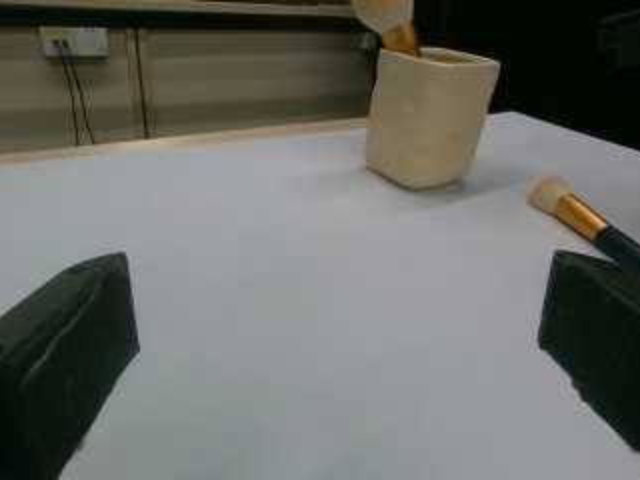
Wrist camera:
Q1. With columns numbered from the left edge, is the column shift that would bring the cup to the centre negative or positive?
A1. Negative.

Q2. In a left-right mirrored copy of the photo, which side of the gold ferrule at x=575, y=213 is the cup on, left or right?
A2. Right.

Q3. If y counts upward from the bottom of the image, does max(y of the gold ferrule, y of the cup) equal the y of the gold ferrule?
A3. No.

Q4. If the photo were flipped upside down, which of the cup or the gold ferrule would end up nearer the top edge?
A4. The gold ferrule.

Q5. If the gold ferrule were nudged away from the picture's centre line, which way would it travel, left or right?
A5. Right.

